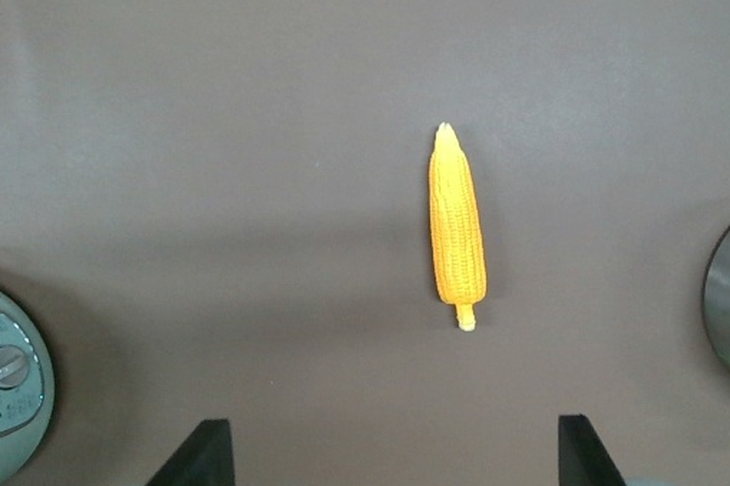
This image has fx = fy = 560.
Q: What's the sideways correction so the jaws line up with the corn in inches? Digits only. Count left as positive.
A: -1.4
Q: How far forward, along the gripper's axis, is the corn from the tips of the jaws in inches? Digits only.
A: 14.9
